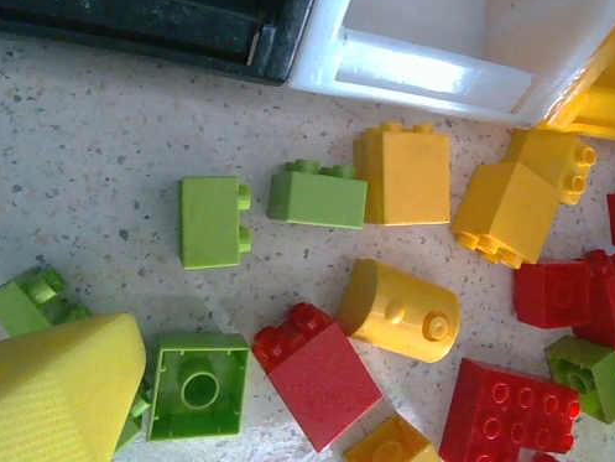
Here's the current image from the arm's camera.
Which of the long green brick at (311, 195) or the yellow brick at (392, 310) sits with a smaller gap to the image's upper border? Answer in JSON. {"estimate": "the long green brick"}
With x increasing toward the image's left edge, which of the long green brick at (311, 195) or the square green brick at (201, 374) has the smaller x? Answer in JSON. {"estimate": "the long green brick"}
The arm must reach the square green brick at (201, 374), starting from the yellow brick at (392, 310); which direction across the image is that, left or right? Answer in JSON. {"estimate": "left"}
Which of the long green brick at (311, 195) or the square green brick at (201, 374) sits with a smaller gap to the image's lower border? Answer in JSON. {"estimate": "the square green brick"}
